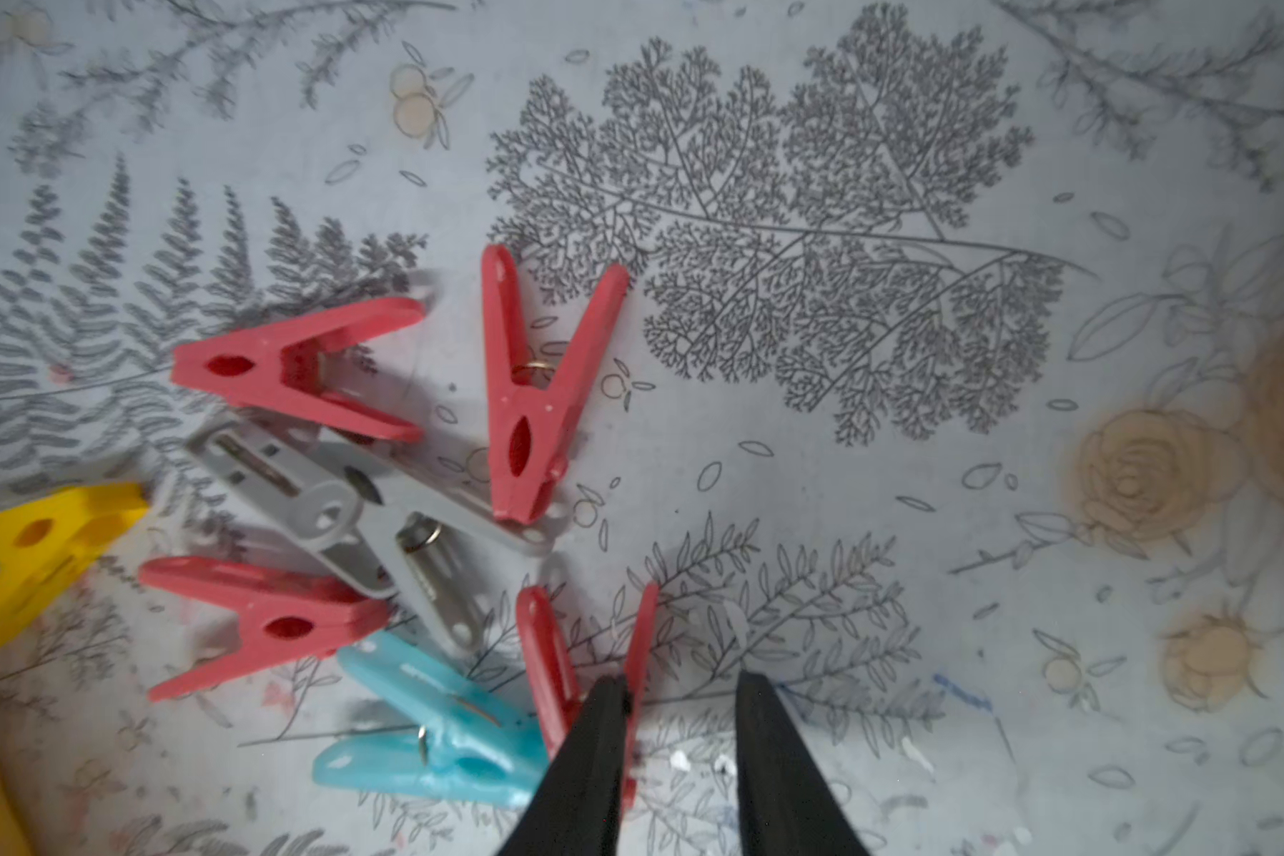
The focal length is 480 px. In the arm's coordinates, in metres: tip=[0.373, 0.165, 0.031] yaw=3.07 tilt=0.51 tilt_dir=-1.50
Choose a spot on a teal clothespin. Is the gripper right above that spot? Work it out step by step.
Teal clothespin: pixel (474, 756)
Going straight down, the gripper lands at: (687, 664)
Error right in the image ≈ -0.045 m
Error up in the image ≈ -0.015 m
Image right, in the arm's axes = (cos(yaw), sin(yaw)) = (cos(3.07), sin(3.07)) = (-0.997, 0.072)
Image up, in the arm's axes = (-sin(yaw), cos(yaw)) = (-0.072, -0.997)
Move = error right × image right + error up × image up = -0.045 × (-0.997, 0.072) + (-0.015) × (-0.072, -0.997) = (0.046, 0.012) m
Target = tip + move = (0.373, 0.165) + (0.046, 0.012) = (0.419, 0.177) m
Distance to move = √(0.046² + 0.012²) = 0.048 m
Lined up (within 0.02 m)? 0.048 ≥ 0.02, so no
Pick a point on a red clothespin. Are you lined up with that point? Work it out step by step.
Red clothespin: pixel (254, 365)
Going straight down, the gripper lands at: (687, 664)
Error right in the image ≈ -0.101 m
Error up in the image ≈ 0.064 m
Image right, in the arm's axes = (cos(yaw), sin(yaw)) = (cos(3.07), sin(3.07)) = (-0.997, 0.072)
Image up, in the arm's axes = (-sin(yaw), cos(yaw)) = (-0.072, -0.997)
Move = error right × image right + error up × image up = -0.101 × (-0.997, 0.072) + 0.064 × (-0.072, -0.997) = (0.096, -0.071) m
Target = tip + move = (0.373, 0.165) + (0.096, -0.071) = (0.469, 0.094) m
Distance to move = √(0.096² + (-0.071)²) = 0.119 m
Lined up (within 0.02 m)? 0.119 ≥ 0.02, so no
